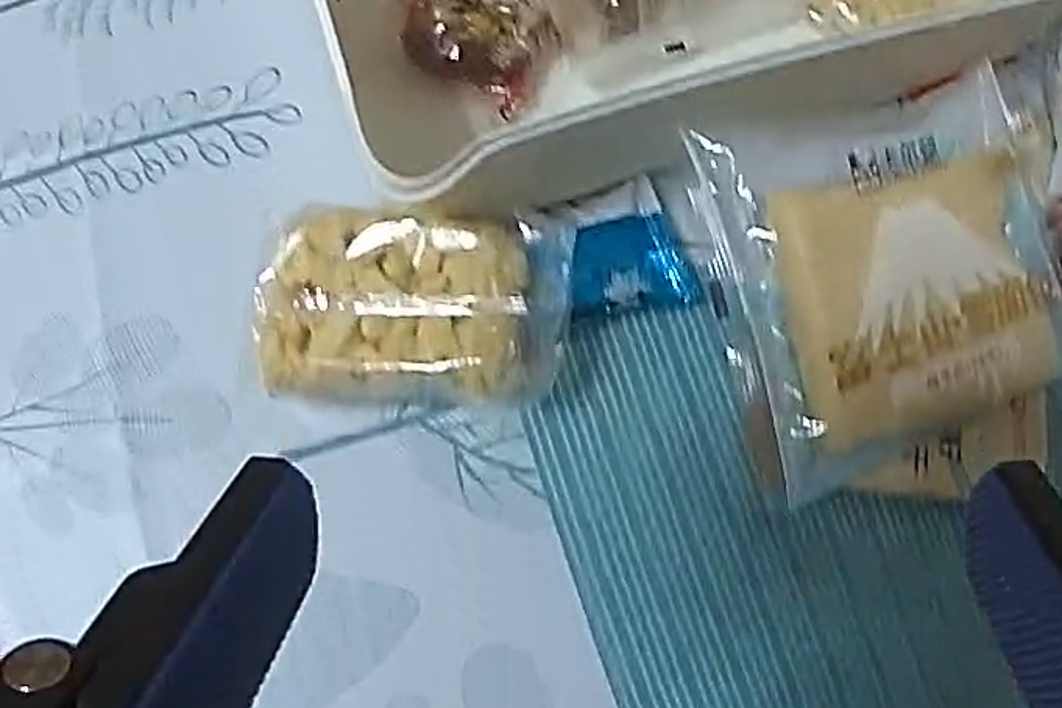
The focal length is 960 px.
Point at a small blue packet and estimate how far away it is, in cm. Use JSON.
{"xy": [623, 262], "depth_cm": 34.2}
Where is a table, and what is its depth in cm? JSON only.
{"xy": [91, 35], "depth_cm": 34.8}
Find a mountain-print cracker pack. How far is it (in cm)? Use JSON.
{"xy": [909, 287], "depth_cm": 32.7}
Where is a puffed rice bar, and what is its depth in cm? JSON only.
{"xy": [390, 309], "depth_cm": 29.8}
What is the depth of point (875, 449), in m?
0.320
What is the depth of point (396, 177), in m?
0.280
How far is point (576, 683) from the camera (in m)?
0.296
